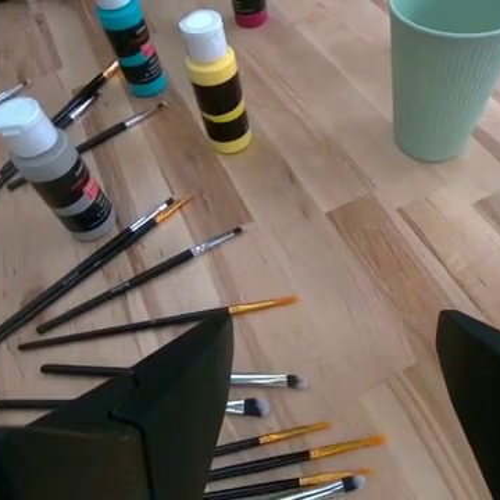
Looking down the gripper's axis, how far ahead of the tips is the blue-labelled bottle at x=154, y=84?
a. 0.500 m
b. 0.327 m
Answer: b
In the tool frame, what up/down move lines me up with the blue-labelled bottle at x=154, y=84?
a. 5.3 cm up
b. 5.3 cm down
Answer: a
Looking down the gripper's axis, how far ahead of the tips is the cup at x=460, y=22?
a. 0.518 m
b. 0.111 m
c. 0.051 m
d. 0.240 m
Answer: d
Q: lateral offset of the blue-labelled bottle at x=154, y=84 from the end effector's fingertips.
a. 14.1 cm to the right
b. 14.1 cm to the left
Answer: b
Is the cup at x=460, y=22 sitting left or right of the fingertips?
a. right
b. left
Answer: a
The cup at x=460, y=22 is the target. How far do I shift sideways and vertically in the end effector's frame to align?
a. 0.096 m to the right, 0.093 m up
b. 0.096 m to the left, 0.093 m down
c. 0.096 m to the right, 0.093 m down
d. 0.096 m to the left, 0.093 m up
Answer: a
